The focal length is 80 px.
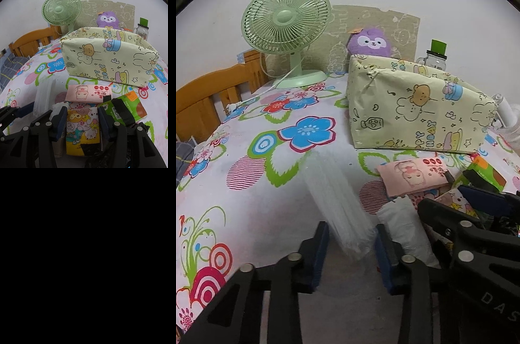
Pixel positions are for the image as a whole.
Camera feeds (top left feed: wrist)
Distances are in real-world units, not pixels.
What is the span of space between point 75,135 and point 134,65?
0.153 metres

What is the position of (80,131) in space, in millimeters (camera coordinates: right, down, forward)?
(-5, 65, 96)

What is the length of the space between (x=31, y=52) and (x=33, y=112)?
91.5 cm

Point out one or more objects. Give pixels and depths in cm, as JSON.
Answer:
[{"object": "yellow box", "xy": [109, 57], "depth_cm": 12.9}]

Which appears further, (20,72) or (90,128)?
(20,72)

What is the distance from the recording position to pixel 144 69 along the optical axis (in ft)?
0.394

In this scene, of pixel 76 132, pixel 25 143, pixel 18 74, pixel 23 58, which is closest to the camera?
pixel 25 143

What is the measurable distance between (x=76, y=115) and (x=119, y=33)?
260 millimetres

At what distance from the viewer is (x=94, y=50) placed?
12.6cm

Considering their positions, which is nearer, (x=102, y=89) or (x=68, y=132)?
(x=68, y=132)

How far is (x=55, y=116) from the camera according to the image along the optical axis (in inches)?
3.32

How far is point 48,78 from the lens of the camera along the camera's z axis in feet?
0.686

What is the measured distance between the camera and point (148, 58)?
101 mm

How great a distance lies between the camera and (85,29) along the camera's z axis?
22.5 cm

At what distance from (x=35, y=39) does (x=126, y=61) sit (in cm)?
84.6

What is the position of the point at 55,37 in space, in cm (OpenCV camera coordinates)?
(-23.8, -39.7, 56.5)

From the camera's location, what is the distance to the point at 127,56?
116 mm

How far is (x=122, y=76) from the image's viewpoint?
0.151 metres
